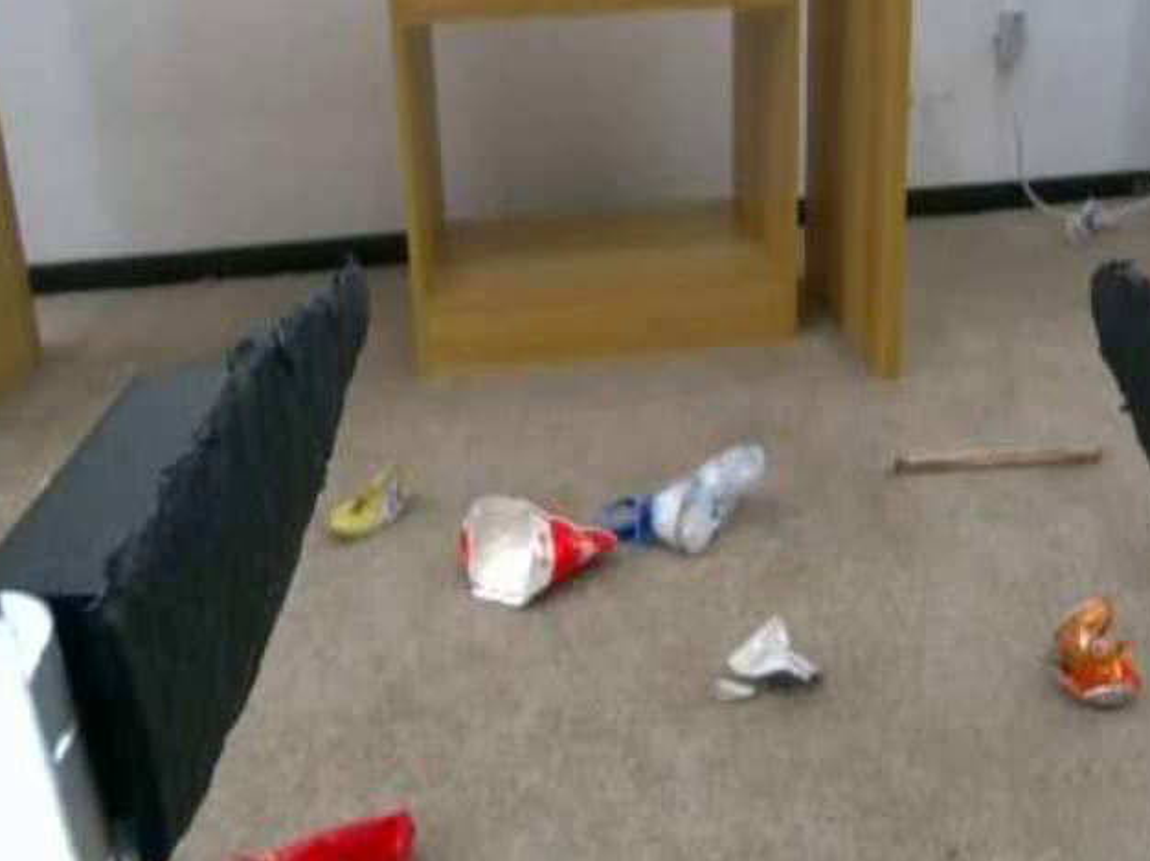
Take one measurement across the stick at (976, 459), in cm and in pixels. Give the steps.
Actual size ≈ 25.5 cm
Edge pixels: (893, 464), (1100, 453)
Size in pixels = √((1100 − 893)² + (464 − 453)²) = 207 px
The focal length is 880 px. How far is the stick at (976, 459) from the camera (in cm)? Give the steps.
Depth = focal length × actual size ÷ size in pixels = 880 × 25.5 ÷ 207 = 108.4 cm
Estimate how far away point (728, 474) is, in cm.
94.3
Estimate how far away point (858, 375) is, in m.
1.274
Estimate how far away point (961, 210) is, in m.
1.921
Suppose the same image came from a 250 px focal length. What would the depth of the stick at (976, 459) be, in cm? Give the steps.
Depth = focal length × actual size ÷ size in pixels = 250 × 25.5 ÷ 207 = 30.8 cm
